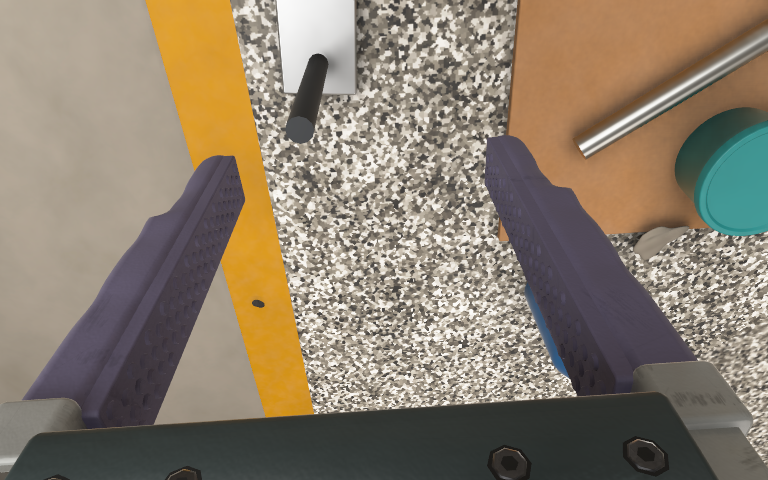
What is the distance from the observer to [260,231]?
142.9cm

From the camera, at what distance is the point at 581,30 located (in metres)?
0.39

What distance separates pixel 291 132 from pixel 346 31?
147 mm

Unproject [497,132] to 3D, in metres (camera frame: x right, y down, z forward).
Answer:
(0.101, -0.096, 0.447)

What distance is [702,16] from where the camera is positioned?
15.35 inches

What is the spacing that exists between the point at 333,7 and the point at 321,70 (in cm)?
5.4

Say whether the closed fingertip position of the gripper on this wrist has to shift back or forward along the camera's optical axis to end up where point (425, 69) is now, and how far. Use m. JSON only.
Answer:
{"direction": "forward", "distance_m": 0.248}

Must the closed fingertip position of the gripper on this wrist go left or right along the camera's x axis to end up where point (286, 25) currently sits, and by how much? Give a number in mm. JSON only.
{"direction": "left", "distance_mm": 67}

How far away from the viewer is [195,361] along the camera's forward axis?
171.3 cm

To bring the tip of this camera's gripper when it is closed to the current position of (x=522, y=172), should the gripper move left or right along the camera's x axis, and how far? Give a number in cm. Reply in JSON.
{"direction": "right", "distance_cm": 4.5}

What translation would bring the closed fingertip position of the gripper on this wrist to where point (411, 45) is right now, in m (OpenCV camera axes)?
(0.029, -0.133, 0.237)

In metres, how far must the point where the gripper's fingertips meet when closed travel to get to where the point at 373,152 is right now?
0.29

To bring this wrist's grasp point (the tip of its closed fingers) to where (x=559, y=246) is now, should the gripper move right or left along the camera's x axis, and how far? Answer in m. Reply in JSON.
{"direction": "right", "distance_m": 0.045}

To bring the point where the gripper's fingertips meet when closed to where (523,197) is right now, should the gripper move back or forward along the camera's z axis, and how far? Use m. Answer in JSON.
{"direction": "back", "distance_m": 0.039}

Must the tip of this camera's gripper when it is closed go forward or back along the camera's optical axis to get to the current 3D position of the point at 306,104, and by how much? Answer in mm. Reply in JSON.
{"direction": "forward", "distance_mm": 125}

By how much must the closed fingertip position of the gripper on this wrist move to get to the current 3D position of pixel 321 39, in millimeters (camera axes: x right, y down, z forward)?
(-41, -131, 220)

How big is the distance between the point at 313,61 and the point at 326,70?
0.01m

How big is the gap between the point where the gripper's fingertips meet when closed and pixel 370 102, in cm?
27.8

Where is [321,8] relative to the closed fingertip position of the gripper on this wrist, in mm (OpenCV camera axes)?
(-40, -149, 208)

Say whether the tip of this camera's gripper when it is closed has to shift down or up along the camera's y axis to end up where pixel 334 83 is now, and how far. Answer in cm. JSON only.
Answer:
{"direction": "up", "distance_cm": 10.3}
